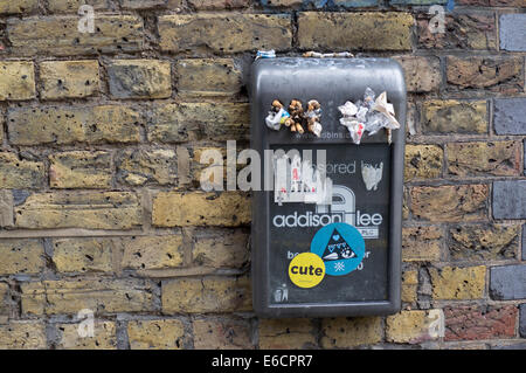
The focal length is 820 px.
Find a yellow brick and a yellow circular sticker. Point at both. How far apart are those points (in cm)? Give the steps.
Yellow brick: at (87, 296), depth ~ 136.9 cm
Yellow circular sticker: at (306, 270), depth ~ 130.3 cm
Difference across the image ~ 36.5 cm
Depth difference = 136.9 - 130.3 = 6.6 cm
Total distance = sqrt(difference across the image**2 + depth difference**2) = sqrt(36.5**2 + 6.6**2) = 37.1 cm
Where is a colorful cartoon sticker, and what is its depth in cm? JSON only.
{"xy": [339, 248], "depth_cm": 130.1}
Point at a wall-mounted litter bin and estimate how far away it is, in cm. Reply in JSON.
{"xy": [353, 179], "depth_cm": 128.9}
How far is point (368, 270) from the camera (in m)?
1.310
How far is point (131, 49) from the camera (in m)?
1.331
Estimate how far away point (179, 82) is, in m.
1.338
